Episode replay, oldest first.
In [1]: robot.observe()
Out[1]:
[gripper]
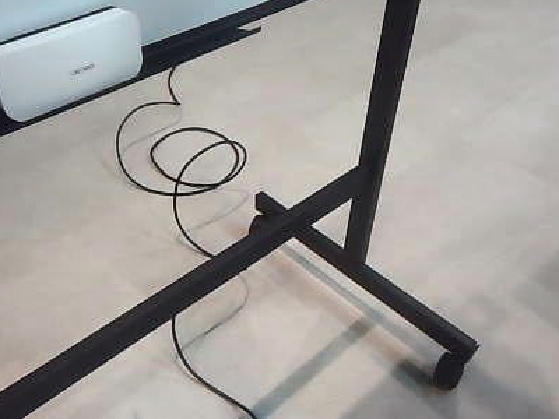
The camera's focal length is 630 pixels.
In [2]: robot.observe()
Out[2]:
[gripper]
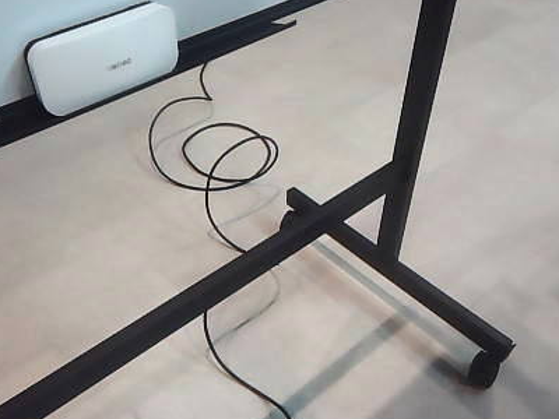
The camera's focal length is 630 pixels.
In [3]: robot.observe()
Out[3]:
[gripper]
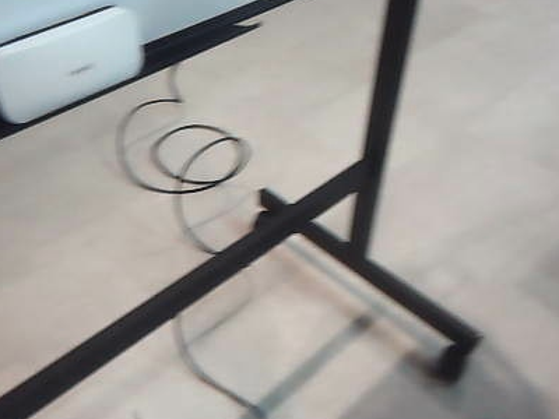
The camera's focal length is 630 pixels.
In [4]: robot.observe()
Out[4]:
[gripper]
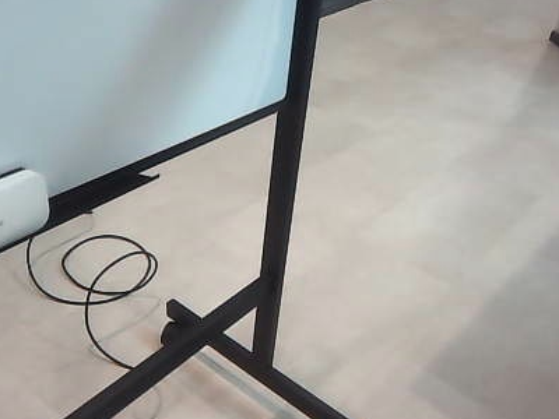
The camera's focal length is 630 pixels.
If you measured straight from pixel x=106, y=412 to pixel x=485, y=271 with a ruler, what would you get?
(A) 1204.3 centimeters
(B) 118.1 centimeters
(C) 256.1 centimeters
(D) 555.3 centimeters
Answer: B
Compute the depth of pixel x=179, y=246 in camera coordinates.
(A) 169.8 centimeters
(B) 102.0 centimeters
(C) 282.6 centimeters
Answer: A
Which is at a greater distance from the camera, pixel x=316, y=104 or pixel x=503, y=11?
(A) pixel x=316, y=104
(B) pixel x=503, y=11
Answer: B
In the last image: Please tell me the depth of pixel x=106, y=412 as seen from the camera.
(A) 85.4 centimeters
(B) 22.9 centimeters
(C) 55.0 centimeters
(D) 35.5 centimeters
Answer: A
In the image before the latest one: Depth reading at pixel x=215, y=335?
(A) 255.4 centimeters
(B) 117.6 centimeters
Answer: B
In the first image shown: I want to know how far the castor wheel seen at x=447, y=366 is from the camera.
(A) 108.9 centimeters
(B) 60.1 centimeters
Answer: A
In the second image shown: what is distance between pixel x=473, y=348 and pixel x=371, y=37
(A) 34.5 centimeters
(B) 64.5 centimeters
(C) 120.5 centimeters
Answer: C
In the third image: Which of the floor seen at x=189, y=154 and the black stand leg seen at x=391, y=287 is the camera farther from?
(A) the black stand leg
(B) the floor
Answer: B
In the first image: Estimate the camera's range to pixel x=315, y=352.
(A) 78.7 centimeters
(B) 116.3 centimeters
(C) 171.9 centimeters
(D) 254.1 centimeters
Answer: B
